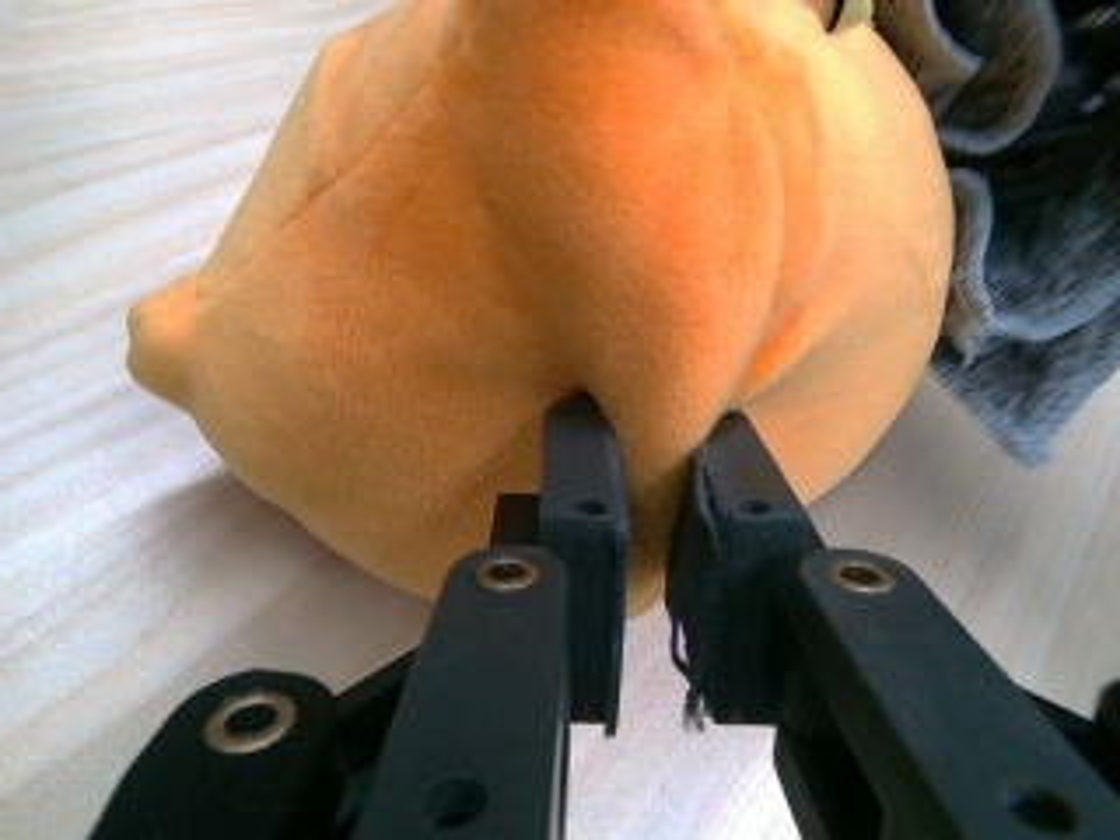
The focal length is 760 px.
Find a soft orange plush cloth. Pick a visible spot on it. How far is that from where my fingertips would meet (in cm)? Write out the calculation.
Where the fingertips would meet: pixel (639, 470), depth ~ 11.4 cm
Soft orange plush cloth: pixel (603, 197), depth ~ 8.3 cm
Forward = object depth - fingertip depth = 8.3 - 11.4 = -3.1 cm
Right of the fingertips ~ -0.6 cm
Down from the fingertips ~ -3.2 cm
Total distance = sqrt(forward**2 + right**2 + down**2) = sqrt((-3.1)**2 + (-0.6)**2 + (-3.2)**2) = 4.5 cm
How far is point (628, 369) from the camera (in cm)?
9.0
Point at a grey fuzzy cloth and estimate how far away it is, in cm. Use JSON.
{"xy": [1055, 288], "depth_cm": 15.9}
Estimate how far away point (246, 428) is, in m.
0.106
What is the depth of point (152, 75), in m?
0.212
